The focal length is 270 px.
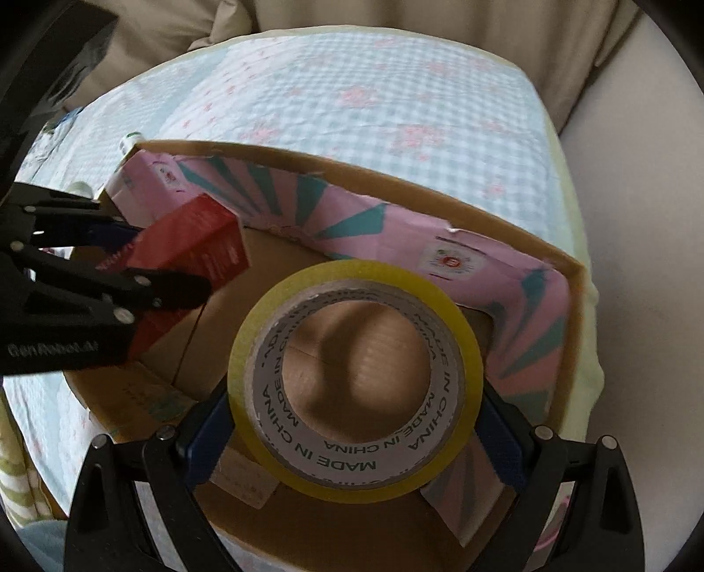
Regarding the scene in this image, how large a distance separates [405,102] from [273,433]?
323mm

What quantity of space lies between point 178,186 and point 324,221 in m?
0.134

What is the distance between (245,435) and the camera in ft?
0.279

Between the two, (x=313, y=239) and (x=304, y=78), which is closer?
(x=313, y=239)

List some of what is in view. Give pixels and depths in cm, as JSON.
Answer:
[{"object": "yellow tape roll", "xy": [354, 374], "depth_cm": 17.4}]

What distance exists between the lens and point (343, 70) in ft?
0.890

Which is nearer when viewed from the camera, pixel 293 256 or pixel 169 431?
pixel 169 431

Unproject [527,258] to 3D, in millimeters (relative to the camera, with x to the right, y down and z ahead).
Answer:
(78, -17, 102)

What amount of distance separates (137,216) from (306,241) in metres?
0.149

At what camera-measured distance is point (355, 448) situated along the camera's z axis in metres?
0.104

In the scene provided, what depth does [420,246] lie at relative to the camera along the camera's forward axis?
130 millimetres

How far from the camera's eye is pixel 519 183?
0.694 ft

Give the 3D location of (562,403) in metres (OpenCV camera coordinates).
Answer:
(0.079, 0.040, 0.073)

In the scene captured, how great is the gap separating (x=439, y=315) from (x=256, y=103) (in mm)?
342

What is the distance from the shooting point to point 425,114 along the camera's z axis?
23.9 cm

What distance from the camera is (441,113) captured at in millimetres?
239

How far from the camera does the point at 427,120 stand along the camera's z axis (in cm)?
23.6

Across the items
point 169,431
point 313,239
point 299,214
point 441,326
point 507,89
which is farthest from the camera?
point 507,89
